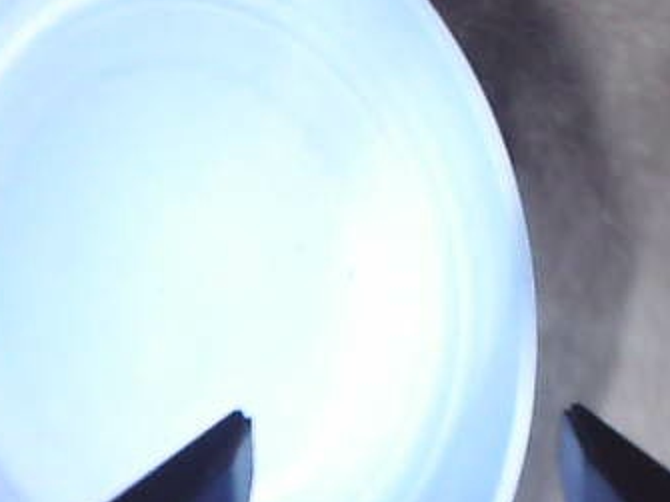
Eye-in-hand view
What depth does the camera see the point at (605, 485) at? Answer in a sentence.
The z-distance from the camera to the point at (605, 485) is 9.7 centimetres.
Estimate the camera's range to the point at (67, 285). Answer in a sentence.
The range from the camera to the point at (67, 285) is 23.3 centimetres.
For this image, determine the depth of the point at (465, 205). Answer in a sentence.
The scene depth at the point at (465, 205) is 18.2 centimetres.
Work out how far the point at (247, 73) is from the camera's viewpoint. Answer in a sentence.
The scene depth at the point at (247, 73) is 20.5 centimetres.
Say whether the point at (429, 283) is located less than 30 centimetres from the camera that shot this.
yes
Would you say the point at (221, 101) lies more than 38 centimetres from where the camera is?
no
